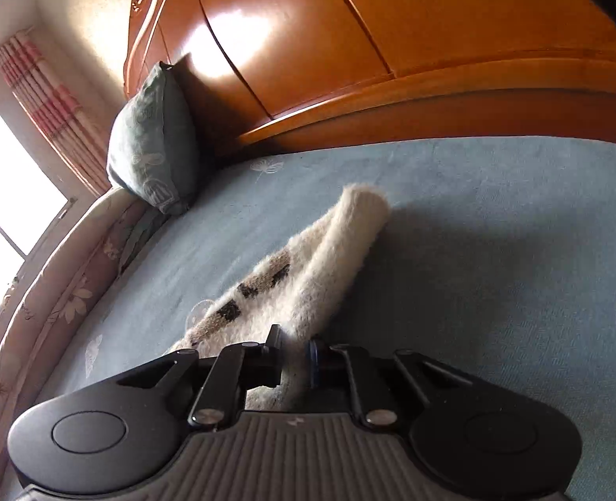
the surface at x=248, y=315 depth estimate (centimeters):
17.9
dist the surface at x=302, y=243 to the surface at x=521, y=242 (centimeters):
13.6
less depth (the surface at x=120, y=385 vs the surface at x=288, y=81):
surface at x=120, y=385
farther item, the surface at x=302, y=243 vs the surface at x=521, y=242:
surface at x=302, y=243
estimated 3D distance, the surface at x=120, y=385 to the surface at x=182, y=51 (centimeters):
63.9
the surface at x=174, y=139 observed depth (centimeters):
58.9
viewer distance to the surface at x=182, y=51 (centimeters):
46.5
